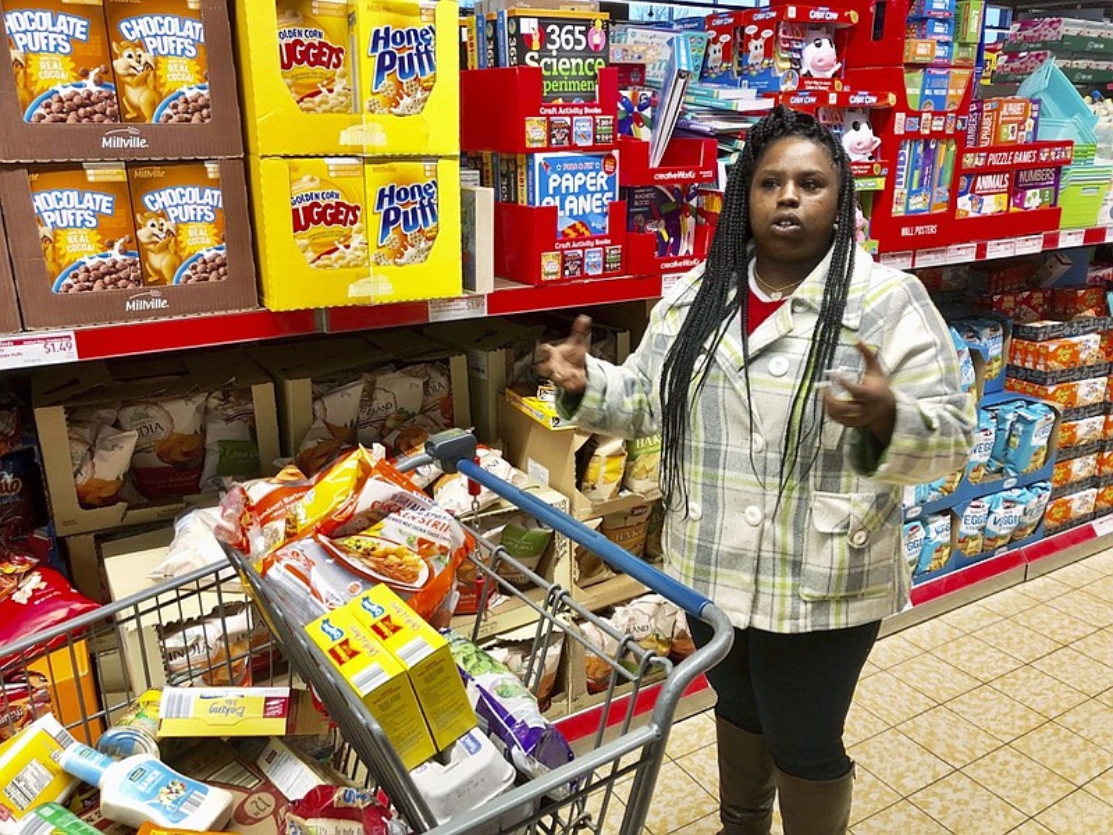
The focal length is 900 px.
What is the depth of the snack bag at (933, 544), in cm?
312.0
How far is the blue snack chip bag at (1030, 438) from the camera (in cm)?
324.7
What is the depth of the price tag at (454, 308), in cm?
186.7
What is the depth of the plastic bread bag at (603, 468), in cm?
229.1
